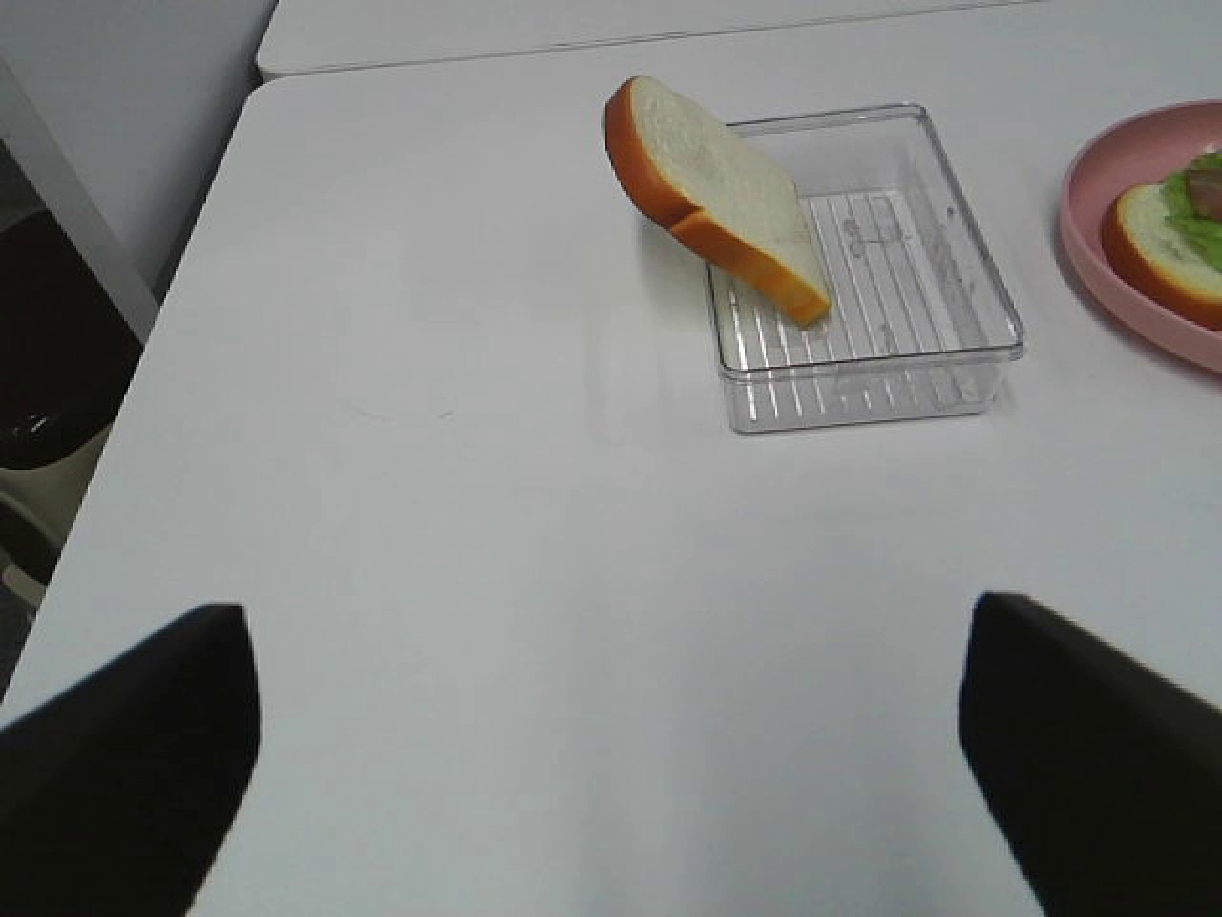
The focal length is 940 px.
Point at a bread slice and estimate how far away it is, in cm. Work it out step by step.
Position in the image: (694, 176)
Edges: (605, 111), (823, 272)
Apparent size = √((823 - 605)² + (272 - 111)²) = 271 px
True size ≈ 13.8 cm
Distance = focal length · true size / apparent size = 940 · 13.8 / 271 = 47.9 cm
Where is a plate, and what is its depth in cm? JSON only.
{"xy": [1152, 144], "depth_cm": 53.4}
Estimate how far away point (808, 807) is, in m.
0.335
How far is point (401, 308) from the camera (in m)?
0.524
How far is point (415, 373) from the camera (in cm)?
49.1
